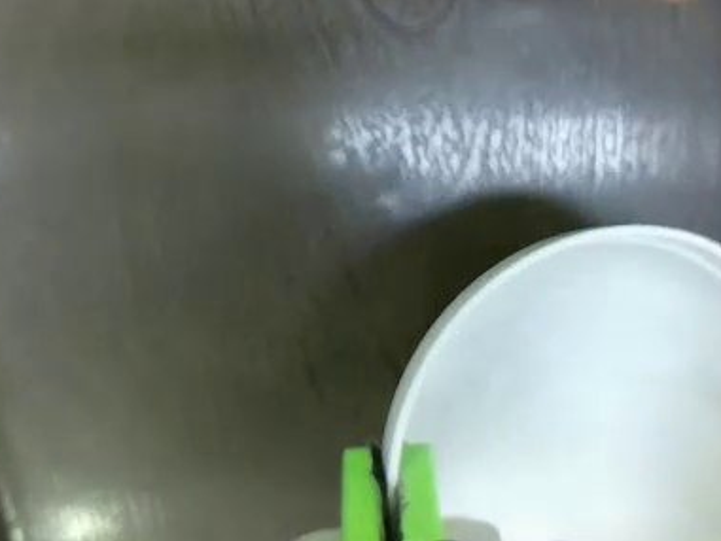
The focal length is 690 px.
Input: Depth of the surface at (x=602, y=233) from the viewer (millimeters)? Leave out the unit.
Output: 139
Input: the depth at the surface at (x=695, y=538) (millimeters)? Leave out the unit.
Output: 160
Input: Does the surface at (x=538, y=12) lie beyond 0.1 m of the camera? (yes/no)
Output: Yes
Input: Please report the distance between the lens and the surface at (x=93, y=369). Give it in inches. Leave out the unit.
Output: 7.3
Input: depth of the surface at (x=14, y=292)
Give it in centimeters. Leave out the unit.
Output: 17.7
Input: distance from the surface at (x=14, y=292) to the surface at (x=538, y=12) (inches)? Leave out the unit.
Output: 6.5
